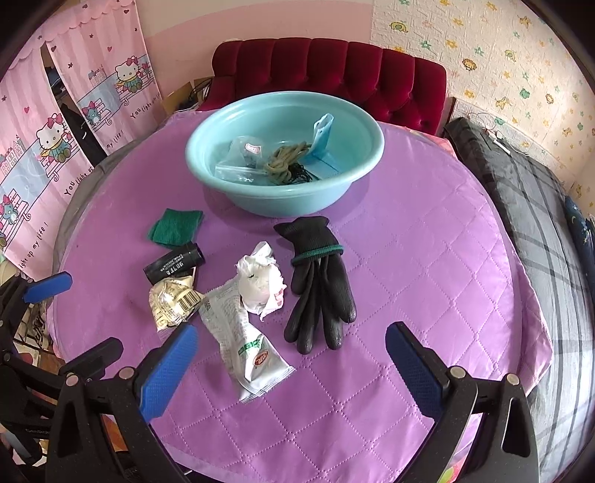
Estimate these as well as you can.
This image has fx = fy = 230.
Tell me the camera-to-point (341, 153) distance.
About 351 millimetres.
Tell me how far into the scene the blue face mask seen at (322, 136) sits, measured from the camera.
About 303 millimetres.
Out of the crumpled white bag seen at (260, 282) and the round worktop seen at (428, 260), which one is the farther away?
The round worktop.
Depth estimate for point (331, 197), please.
About 279 millimetres.
